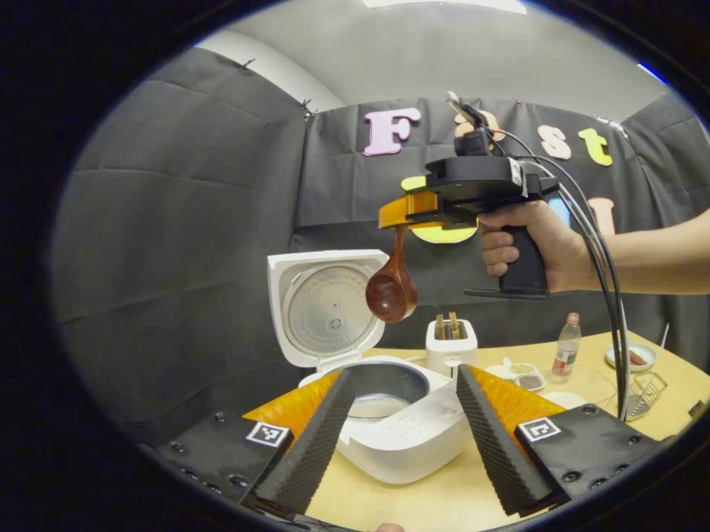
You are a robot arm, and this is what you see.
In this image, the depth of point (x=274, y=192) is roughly 0.984 m.
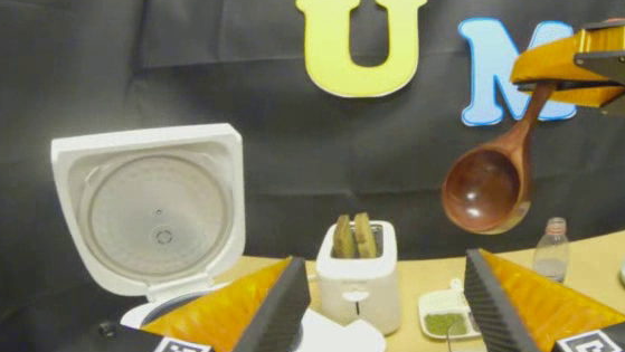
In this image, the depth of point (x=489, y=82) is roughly 0.838 m.
